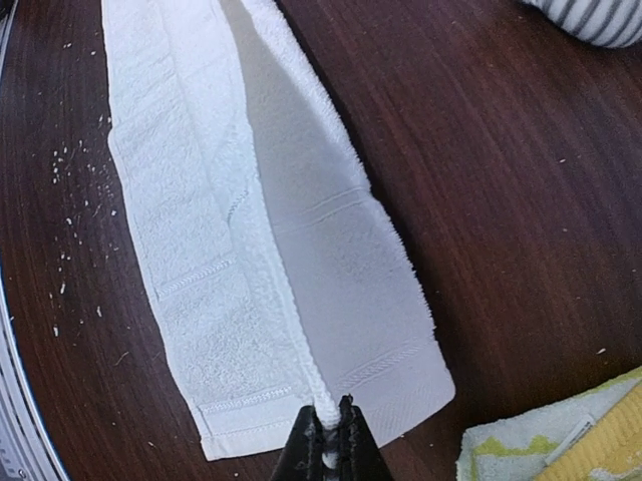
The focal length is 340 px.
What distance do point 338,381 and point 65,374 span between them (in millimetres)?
197

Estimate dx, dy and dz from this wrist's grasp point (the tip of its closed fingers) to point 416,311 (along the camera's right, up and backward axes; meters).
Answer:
(0.040, 0.021, -0.059)

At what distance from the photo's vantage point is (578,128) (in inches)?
5.92

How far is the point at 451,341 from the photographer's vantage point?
0.493ft

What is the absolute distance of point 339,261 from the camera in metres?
0.152

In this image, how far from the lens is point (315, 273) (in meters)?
0.150

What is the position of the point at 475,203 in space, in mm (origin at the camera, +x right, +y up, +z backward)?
(73, 17, -155)

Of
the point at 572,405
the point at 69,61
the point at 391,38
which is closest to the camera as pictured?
the point at 572,405

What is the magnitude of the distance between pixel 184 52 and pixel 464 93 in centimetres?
17.1

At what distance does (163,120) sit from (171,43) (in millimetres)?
60

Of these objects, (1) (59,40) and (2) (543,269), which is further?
(1) (59,40)

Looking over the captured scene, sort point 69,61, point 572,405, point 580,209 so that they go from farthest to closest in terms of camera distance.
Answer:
point 69,61 → point 580,209 → point 572,405

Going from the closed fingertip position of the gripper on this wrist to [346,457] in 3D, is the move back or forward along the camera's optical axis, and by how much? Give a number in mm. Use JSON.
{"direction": "back", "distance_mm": 24}

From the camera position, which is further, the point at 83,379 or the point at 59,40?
the point at 59,40

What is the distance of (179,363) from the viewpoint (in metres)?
0.166

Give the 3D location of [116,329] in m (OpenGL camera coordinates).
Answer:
(-0.127, -0.055, -0.175)

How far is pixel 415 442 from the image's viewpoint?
14.7cm

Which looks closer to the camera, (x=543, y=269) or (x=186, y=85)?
(x=543, y=269)

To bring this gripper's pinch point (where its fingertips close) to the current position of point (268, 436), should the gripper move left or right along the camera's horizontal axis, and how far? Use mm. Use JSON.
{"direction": "left", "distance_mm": 32}

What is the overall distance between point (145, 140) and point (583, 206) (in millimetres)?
256

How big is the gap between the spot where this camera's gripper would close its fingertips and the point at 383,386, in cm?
5.9

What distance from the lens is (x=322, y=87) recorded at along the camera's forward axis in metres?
0.166

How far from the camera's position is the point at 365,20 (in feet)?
0.570

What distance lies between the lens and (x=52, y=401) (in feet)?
0.588

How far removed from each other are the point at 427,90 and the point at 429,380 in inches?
5.78

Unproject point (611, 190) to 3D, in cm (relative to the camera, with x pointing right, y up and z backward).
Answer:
(16.2, 2.7, -14.4)

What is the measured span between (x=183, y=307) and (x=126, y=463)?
0.421 feet
